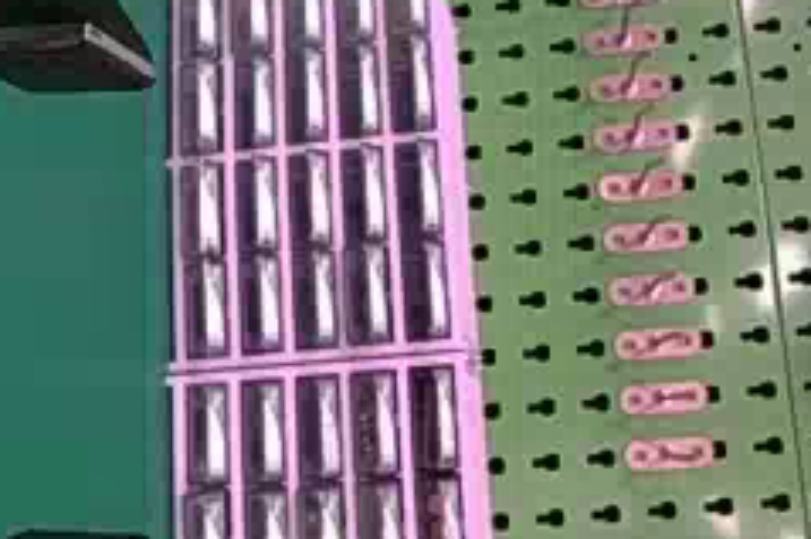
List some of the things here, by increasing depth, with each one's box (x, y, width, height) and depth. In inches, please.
1. pink pegboard hook: [624, 437, 95, 34], 25.7 in
2. pink pegboard hook: [621, 380, 92, 37], 26.0 in
3. pink pegboard hook: [614, 329, 99, 30], 26.3 in
4. pink pegboard hook: [607, 271, 99, 34], 26.5 in
5. pink pegboard hook: [604, 217, 85, 37], 26.9 in
6. pink pegboard hook: [597, 159, 88, 44], 27.2 in

